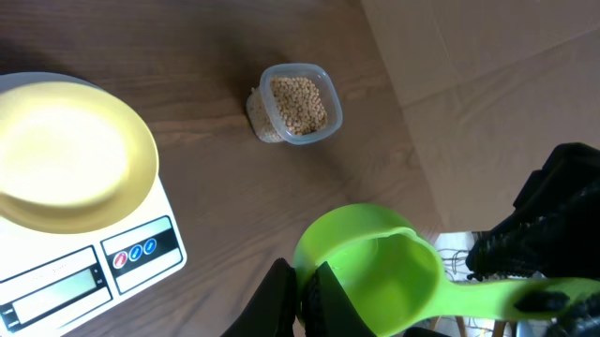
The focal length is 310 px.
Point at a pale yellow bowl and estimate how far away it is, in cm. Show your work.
Position in the image: (80, 154)
Edges: (79, 84), (79, 232)
Apparent span = 232 - 84 = 148 px
Real span ≈ 11.6 cm
Depth = focal length * real span / apparent span = 310 * 11.6 / 148 = 24.3 cm
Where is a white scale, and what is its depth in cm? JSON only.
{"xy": [71, 274], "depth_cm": 26.0}
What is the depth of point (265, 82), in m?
0.409
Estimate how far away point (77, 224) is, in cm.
23.9
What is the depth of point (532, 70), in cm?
68.5
